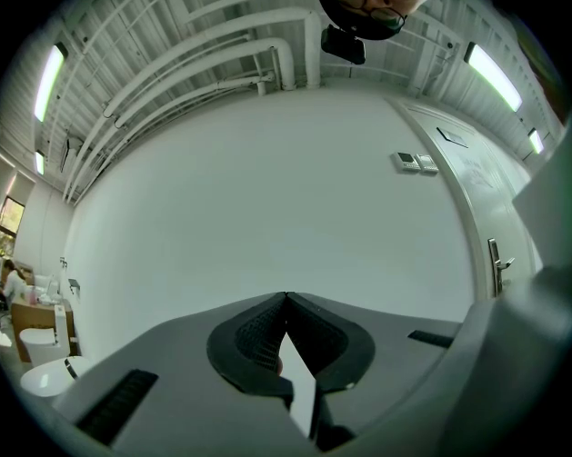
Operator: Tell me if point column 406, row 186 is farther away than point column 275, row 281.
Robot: yes
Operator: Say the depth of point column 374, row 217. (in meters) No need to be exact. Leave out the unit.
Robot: 0.34
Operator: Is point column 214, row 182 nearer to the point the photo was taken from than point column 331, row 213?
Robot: no
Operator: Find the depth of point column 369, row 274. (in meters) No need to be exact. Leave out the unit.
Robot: 0.29
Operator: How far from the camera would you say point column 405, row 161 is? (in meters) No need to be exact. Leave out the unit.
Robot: 0.39
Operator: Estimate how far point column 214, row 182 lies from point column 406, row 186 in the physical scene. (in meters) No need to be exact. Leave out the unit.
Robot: 0.68
